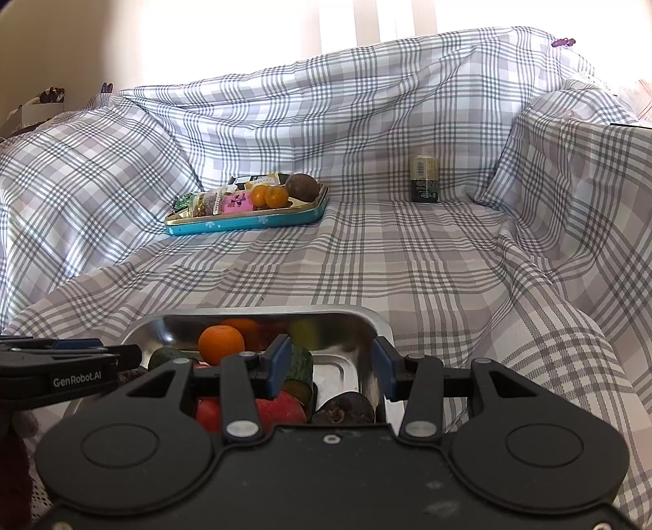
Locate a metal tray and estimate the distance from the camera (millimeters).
(260, 318), 263 mm

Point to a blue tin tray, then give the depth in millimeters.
(244, 222), 483 mm

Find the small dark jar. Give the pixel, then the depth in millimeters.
(424, 186), 552 mm

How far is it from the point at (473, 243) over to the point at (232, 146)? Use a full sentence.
The Euclidean distance from the point at (473, 243) to the point at (232, 146) measures 525 mm.

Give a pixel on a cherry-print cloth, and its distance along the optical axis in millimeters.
This photo doesn't show any cherry-print cloth.

